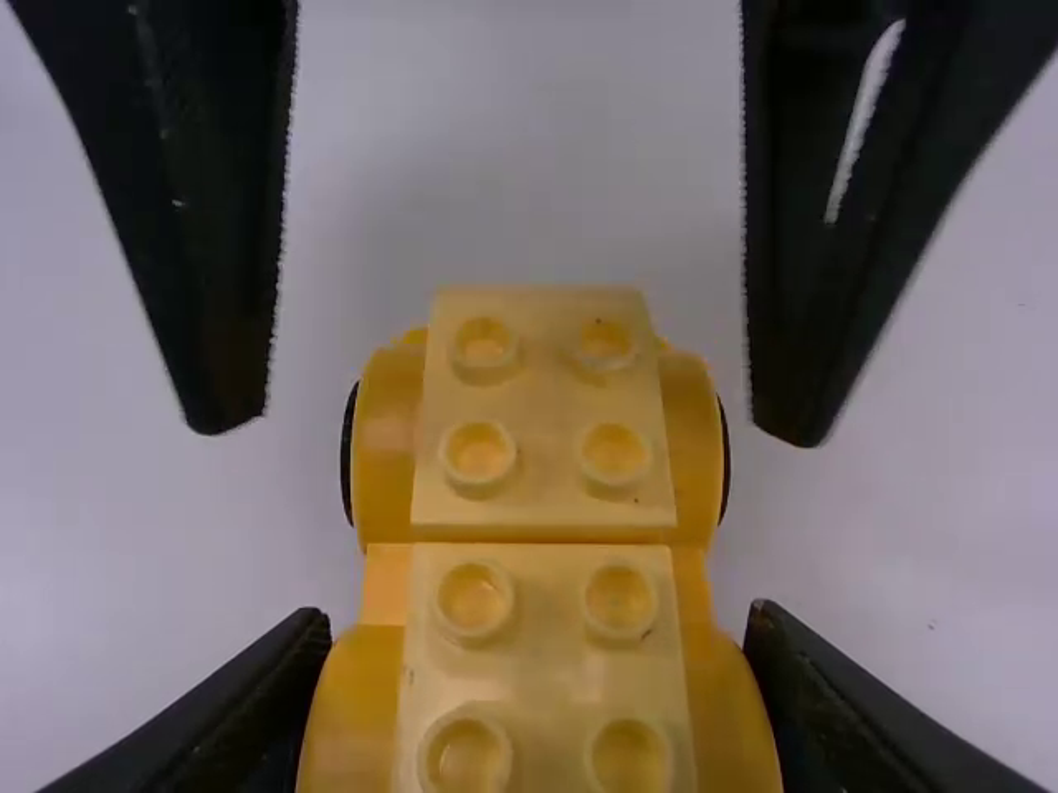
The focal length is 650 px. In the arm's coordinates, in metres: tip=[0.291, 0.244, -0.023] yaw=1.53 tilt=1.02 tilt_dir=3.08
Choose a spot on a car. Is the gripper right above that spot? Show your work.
Car: at (544, 498)
Spot straight below the gripper: (535, 641)
Error right in the picture ≈ 0.002 m
Error up in the picture ≈ 0.011 m
Picture right, in the arm's axes = (cos(yaw), sin(yaw)) = (cos(1.53), sin(1.53)) = (0.041, 0.999)
Picture up, in the arm's axes = (-sin(yaw), cos(yaw)) = (-0.999, 0.041)
Move = error right × picture right + error up × picture up = 0.002 × (0.041, 0.999) + 0.011 × (-0.999, 0.041) = (-0.011, 0.002) m
Target = tip + move = (0.291, 0.244) + (-0.011, 0.002) = (0.280, 0.246) m
Distance to move = √((-0.011)² + 0.002²) = 0.011 m
Lined up (within 0.02 m)? 0.011 < 0.02, so yes
